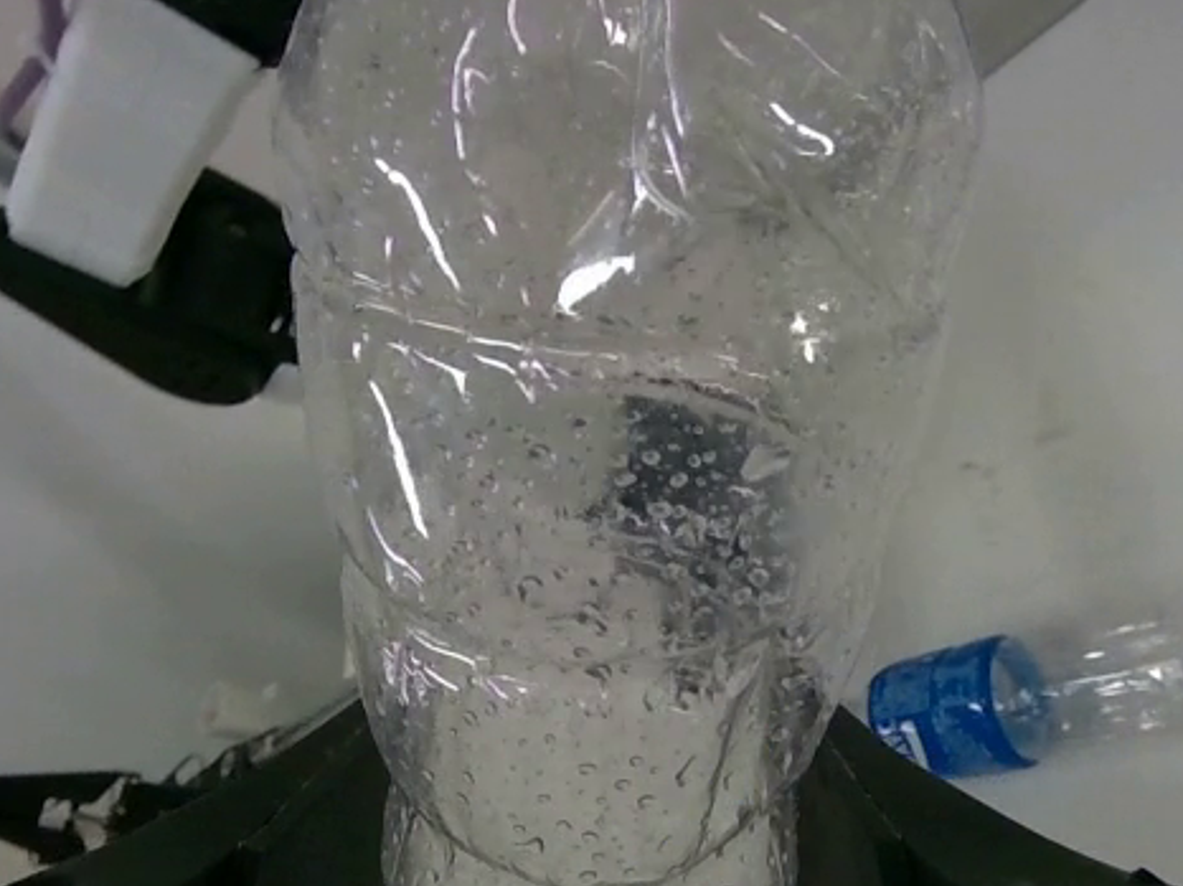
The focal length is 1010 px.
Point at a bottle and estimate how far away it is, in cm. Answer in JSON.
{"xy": [986, 707], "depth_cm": 45.8}
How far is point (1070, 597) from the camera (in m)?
0.51
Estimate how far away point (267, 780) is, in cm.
10.1
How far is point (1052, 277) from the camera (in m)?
0.58
